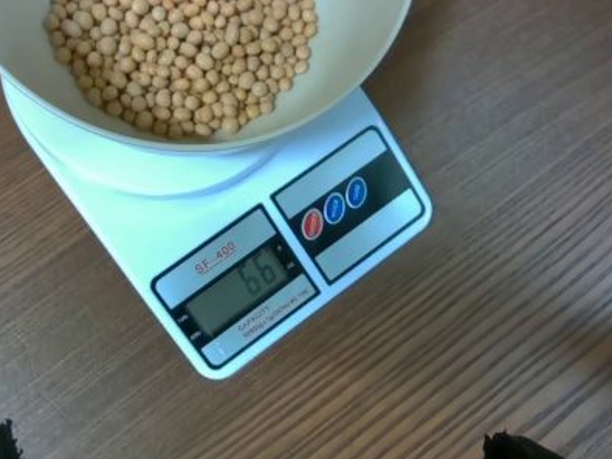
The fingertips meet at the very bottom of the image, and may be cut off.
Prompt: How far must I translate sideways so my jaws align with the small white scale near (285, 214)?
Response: 1.1 centimetres to the right

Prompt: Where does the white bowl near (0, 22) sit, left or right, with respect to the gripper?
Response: left

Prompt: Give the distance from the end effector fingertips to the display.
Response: 16.0 centimetres

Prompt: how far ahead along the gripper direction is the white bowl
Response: 13.2 centimetres

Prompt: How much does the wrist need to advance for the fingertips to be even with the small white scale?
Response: 16.9 centimetres

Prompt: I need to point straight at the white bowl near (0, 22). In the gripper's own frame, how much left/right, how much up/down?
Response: 9.5 centimetres to the left; 7.6 centimetres up

